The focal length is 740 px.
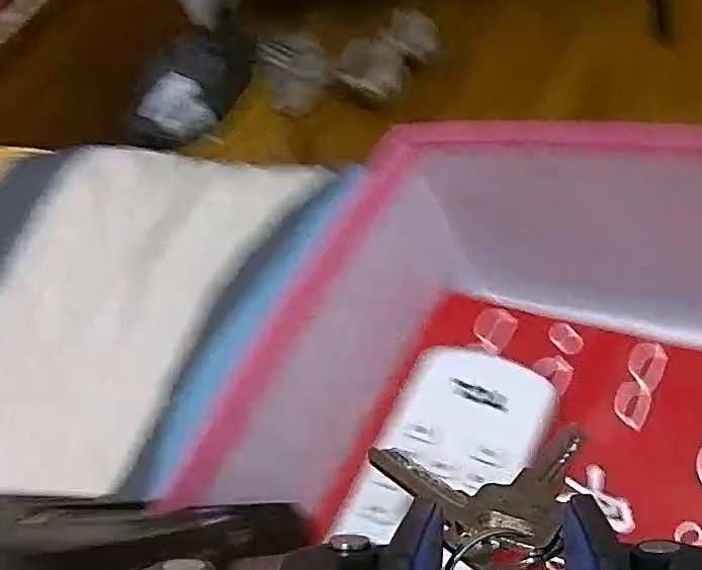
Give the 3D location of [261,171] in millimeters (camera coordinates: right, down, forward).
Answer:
(-69, -86, 564)

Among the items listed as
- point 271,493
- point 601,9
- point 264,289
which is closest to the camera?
point 271,493

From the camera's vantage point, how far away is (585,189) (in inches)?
10.31

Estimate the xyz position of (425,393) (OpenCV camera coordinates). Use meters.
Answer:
(0.029, 0.042, 0.291)

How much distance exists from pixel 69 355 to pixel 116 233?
115 millimetres

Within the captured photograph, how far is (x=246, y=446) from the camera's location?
26.8 centimetres

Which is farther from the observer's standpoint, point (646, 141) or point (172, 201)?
point (172, 201)

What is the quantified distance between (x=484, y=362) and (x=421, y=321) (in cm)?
4.6

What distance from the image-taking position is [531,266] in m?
0.311

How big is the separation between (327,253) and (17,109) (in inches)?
33.11

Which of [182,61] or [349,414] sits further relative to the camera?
[182,61]

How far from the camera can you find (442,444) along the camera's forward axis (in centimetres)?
27.4

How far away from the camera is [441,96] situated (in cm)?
127.9

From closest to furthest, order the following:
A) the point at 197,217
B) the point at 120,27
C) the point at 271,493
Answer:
the point at 271,493 → the point at 197,217 → the point at 120,27

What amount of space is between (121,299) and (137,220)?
89 mm

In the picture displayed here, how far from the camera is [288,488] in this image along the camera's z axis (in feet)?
0.930

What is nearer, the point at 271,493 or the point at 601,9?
the point at 271,493

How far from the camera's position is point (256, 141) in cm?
106.6

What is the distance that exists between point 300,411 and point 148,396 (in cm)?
17.6

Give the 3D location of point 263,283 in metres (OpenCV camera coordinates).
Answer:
(-0.053, -0.001, 0.452)

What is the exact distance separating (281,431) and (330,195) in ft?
0.785

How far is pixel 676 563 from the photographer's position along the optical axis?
86 millimetres

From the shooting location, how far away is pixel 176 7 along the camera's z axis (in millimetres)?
1142
